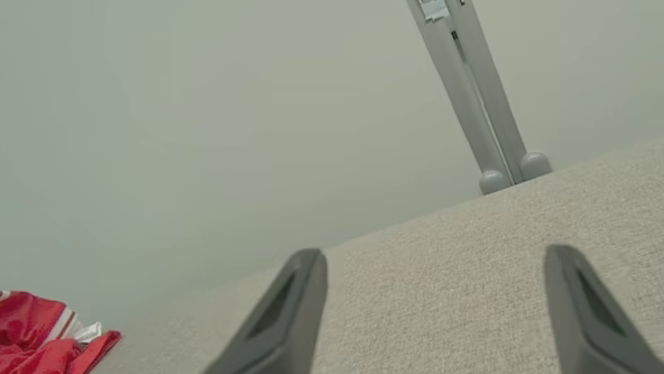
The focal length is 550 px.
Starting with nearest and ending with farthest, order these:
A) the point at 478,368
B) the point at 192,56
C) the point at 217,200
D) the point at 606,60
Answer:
1. the point at 478,368
2. the point at 606,60
3. the point at 192,56
4. the point at 217,200

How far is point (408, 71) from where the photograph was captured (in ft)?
2.359

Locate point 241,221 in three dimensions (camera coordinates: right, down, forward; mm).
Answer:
(-134, 54, 873)

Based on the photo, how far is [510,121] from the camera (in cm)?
71.9

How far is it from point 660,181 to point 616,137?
0.403 metres

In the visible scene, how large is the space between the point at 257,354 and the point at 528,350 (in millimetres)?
215

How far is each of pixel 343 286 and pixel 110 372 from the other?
0.756 feet

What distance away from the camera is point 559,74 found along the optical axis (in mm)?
679

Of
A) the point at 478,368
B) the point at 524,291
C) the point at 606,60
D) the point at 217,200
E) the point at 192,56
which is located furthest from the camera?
the point at 217,200

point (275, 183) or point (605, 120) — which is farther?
point (275, 183)

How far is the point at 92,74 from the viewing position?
81.6 cm

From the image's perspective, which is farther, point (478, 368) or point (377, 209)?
point (377, 209)

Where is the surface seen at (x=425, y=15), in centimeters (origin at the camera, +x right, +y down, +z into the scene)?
(11.7, -21.2, 68.7)

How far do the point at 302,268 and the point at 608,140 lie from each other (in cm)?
70.5

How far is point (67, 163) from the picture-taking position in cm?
88.8

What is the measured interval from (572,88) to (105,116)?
64.4cm

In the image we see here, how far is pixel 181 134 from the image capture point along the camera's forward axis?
2.719ft

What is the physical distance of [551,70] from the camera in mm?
681

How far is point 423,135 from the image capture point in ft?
2.461

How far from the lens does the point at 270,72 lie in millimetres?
761

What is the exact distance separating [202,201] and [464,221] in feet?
1.781

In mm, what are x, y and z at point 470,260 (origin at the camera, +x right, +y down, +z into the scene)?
(92, 49, 358)

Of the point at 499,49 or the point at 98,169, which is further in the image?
the point at 98,169
